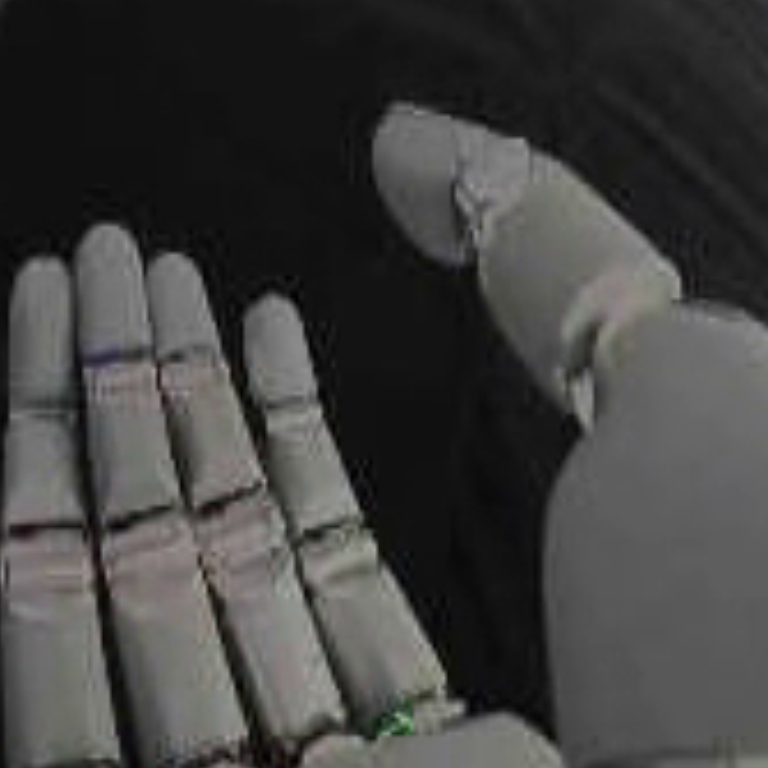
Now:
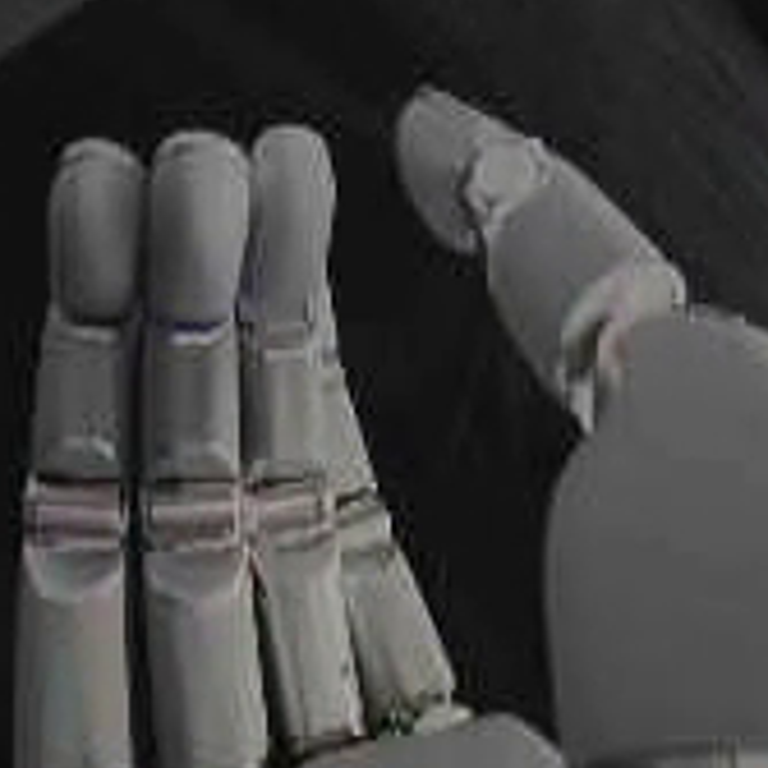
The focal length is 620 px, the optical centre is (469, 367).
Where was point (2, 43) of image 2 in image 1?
out of view
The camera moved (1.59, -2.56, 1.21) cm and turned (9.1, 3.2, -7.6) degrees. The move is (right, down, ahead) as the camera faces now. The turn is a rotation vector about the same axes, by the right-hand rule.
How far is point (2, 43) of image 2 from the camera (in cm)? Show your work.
Match in image 1: out of view, so can't triangulate
Depth by eye ≈ 26.0 cm
